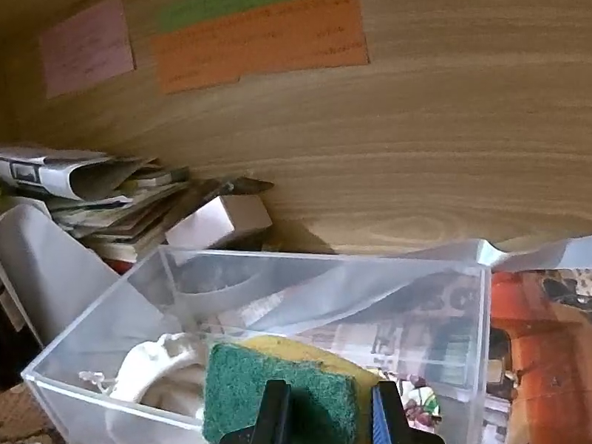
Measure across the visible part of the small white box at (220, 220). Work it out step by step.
Physical size ≈ 9.5 cm
Opposite edges: (167, 242), (262, 204)
Size in the image = √((262 − 167)² + (242 − 204)²) = 102 px
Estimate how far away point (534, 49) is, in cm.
28.8
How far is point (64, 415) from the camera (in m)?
0.249
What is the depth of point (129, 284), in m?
0.323
